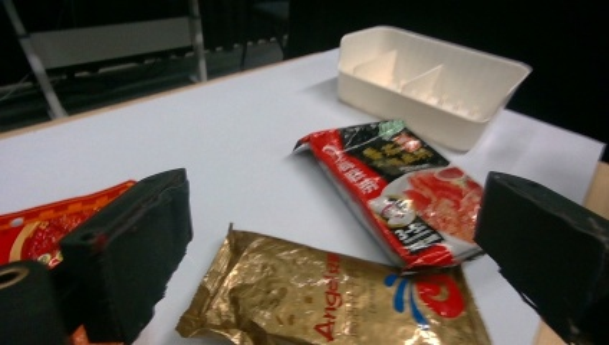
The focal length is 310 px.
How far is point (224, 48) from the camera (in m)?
2.42
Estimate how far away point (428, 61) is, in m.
0.49
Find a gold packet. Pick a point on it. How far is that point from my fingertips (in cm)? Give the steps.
Where the fingertips would meet: at (331, 193), depth ≈ 11.4 cm
Gold packet: at (323, 302), depth ≈ 20.1 cm
Forward = object depth − fingertip depth = 20.1 − 11.4 = 8.7 cm
Right of the fingertips ≈ 0.3 cm
Down from the fingertips ≈ 7.6 cm
Distance = √(forward² + right² + down²) = √(8.7² + 0.3² + 7.6²) = 11.6 cm
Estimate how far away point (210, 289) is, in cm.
20.9
